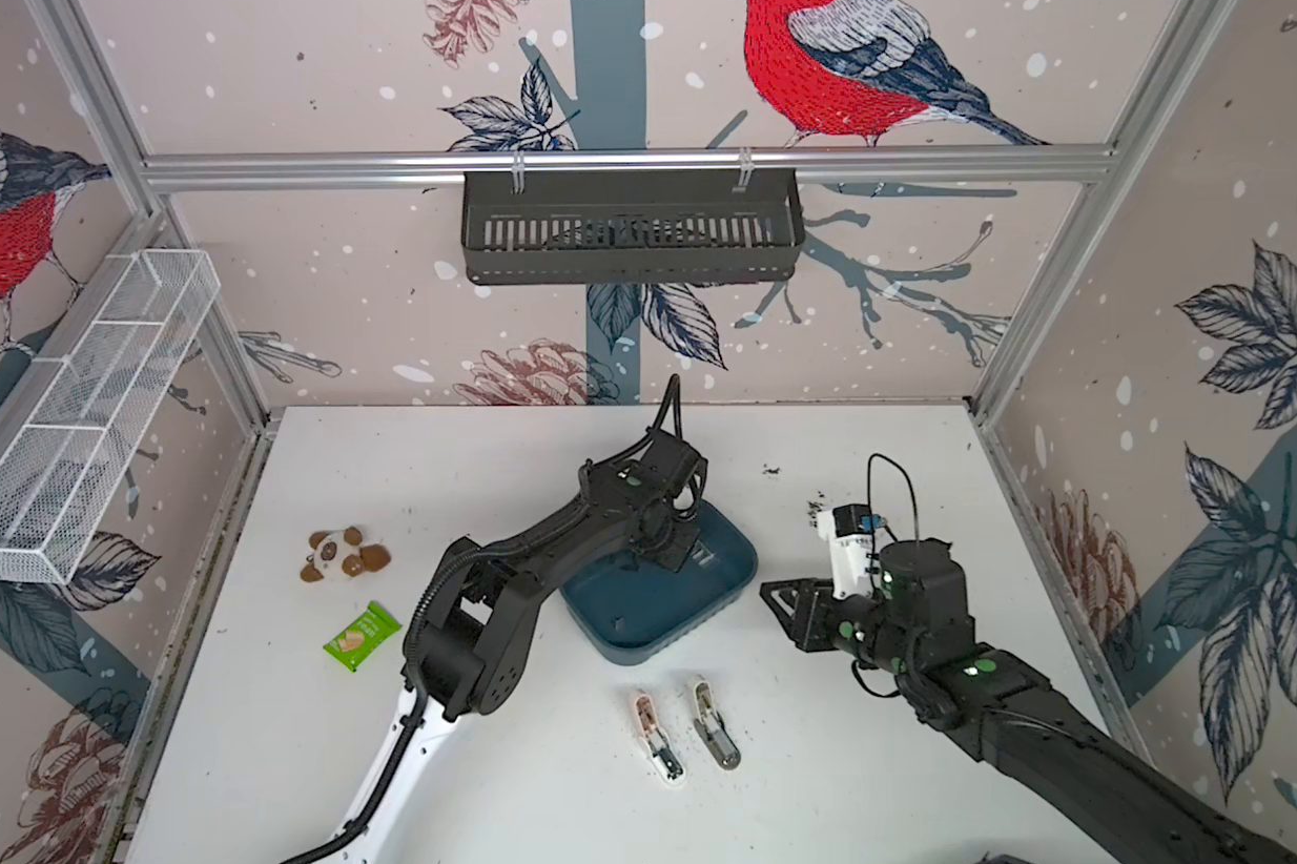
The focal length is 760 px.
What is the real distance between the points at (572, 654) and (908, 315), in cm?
71.3
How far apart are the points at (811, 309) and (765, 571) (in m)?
0.402
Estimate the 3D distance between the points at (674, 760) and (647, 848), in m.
0.096
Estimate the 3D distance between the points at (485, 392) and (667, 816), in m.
0.705
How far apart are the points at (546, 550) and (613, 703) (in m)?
0.330
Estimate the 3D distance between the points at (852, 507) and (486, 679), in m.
0.388
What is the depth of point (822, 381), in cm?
124.8
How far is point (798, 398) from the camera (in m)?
1.281
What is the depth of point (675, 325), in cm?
117.4
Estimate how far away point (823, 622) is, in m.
0.741
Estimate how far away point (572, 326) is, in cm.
116.6
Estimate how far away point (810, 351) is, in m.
1.206
